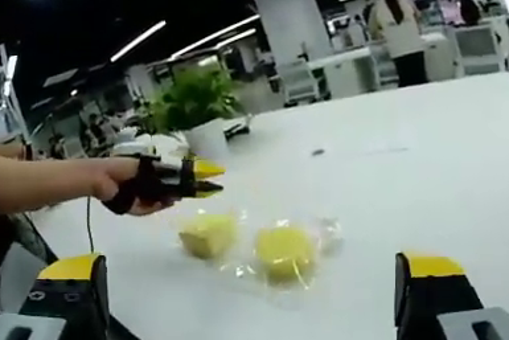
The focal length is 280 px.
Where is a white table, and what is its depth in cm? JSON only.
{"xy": [459, 180], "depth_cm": 37.0}
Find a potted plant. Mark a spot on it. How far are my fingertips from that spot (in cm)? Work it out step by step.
Where the fingertips would meet: pixel (272, 249), depth ≈ 12.8 cm
Potted plant: pixel (195, 105), depth ≈ 91.5 cm
Ahead = object depth − fingertip depth = 91.5 − 12.8 = 78.7 cm
Right of the fingertips ≈ -19.3 cm
Down from the fingertips ≈ -15.6 cm
Straight-line distance = √(ahead² + right² + down²) = √(78.7² + (-19.3)² + (-15.6)²) = 82.5 cm
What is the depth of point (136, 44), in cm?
510.1
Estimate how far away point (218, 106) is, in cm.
94.6
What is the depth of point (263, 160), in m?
0.804
